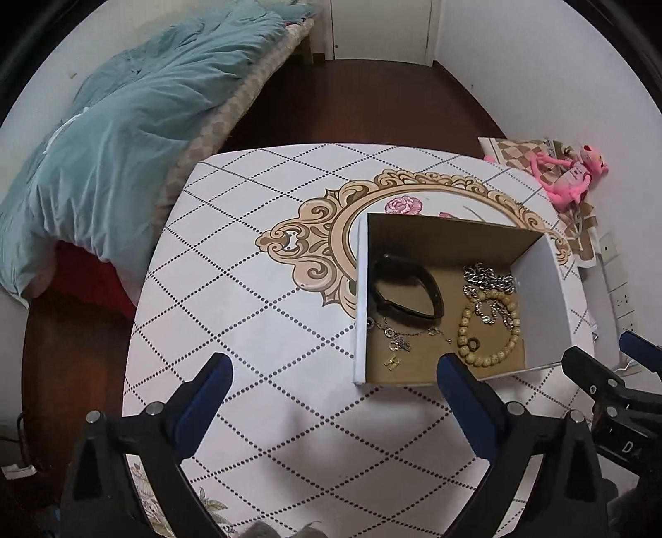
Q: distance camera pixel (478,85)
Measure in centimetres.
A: It's about 101.6 cm away.
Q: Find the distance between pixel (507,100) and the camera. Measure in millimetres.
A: 804 mm from the camera.
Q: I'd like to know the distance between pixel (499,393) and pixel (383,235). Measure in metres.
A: About 0.184 m.
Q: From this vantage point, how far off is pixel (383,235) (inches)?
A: Around 7.8 in.
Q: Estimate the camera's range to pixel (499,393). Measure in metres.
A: The depth is 0.184 m.
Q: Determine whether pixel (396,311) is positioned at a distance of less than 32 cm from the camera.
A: Yes
